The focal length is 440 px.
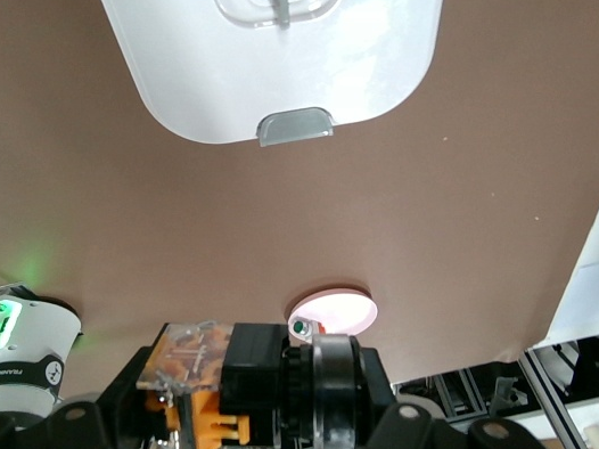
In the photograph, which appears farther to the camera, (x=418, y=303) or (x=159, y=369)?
(x=418, y=303)

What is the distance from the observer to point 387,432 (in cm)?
10.5

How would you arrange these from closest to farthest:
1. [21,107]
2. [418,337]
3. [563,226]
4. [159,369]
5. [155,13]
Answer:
[159,369] < [155,13] < [21,107] < [563,226] < [418,337]

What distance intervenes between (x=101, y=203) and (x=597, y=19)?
2.190 ft

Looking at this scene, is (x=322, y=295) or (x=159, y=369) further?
(x=322, y=295)

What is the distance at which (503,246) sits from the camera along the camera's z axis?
84.0 centimetres

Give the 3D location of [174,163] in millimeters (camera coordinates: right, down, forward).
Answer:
(-166, -81, 578)

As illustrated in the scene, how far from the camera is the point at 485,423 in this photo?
109 millimetres

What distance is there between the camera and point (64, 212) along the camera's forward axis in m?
0.61

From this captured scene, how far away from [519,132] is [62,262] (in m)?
0.72

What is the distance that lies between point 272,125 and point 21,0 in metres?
0.28

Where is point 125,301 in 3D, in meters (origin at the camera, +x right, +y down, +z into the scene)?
(-0.315, 0.139, 0.790)

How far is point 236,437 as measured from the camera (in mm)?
124

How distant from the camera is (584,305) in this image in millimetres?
1091

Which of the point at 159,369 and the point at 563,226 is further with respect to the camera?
the point at 563,226

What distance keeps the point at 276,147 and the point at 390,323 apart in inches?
22.44

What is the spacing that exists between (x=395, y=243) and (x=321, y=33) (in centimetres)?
51.7

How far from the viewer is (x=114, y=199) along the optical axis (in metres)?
0.61

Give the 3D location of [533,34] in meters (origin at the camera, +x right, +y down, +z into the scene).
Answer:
(0.276, -0.224, 0.520)

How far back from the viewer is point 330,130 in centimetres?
37.7

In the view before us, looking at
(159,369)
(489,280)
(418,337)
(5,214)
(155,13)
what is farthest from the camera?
(418,337)

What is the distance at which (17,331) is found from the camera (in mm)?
705

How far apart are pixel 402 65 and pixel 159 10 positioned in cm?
18.6
